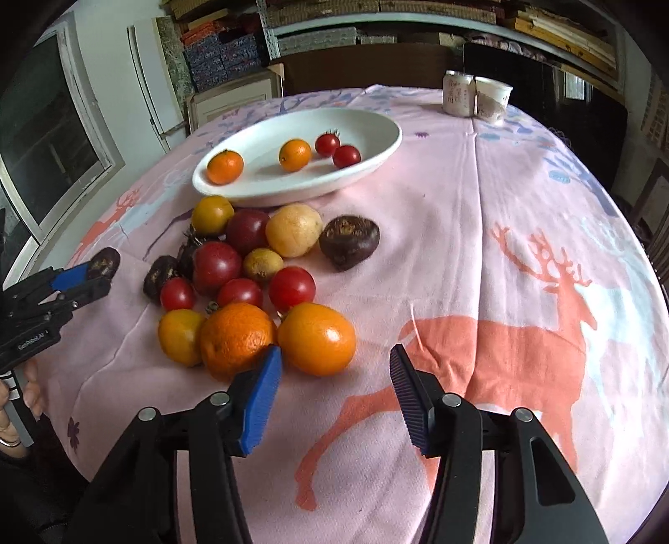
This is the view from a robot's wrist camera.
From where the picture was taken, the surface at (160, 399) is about 0.13 m away.
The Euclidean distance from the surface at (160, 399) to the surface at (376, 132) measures 0.35 m.
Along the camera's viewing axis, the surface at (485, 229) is 0.18 m out.
